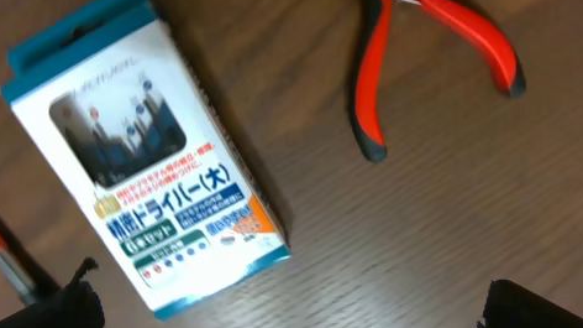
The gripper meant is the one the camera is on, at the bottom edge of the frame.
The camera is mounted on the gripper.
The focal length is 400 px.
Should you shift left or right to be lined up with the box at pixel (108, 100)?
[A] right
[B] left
B
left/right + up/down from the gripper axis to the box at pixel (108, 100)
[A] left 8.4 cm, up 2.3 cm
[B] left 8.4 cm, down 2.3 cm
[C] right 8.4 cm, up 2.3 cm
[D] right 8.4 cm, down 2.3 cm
A
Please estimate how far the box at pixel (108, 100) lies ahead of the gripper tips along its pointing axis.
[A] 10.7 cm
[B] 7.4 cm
A
